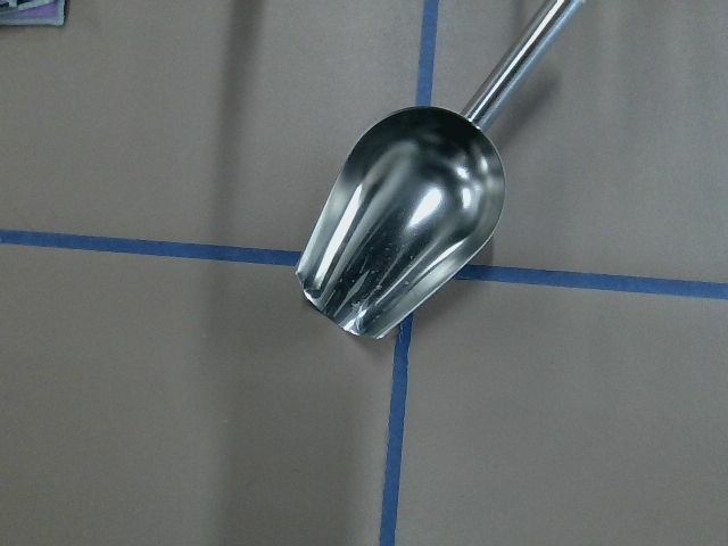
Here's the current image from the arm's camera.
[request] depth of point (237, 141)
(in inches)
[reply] 14 in
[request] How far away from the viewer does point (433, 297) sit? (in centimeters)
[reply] 34 cm
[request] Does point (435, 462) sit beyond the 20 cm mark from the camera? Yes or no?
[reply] yes
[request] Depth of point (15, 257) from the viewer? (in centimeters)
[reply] 37 cm
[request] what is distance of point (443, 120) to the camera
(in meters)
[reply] 0.30 m
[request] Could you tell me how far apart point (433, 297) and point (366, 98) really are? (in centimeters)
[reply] 14 cm
